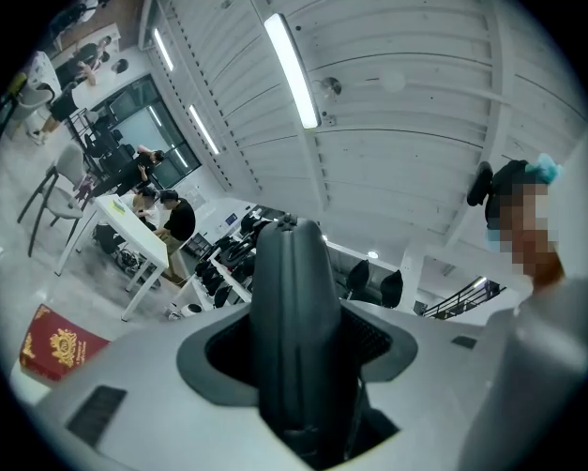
Query: For this image, determine the depth of the spot at column 378, row 151.
Result: 129 cm.
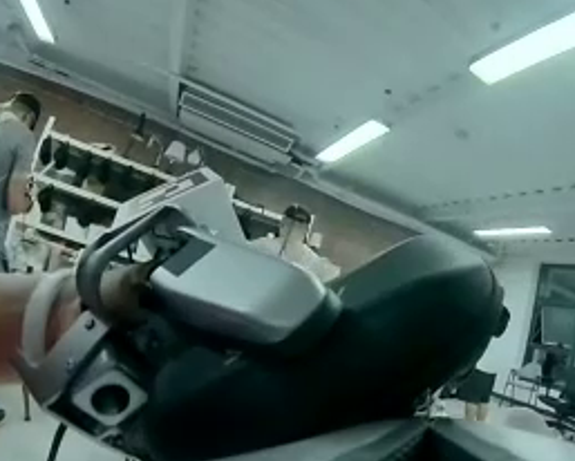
Query: For this image, determine the depth of the spot at column 251, row 415.
Result: 11 cm.
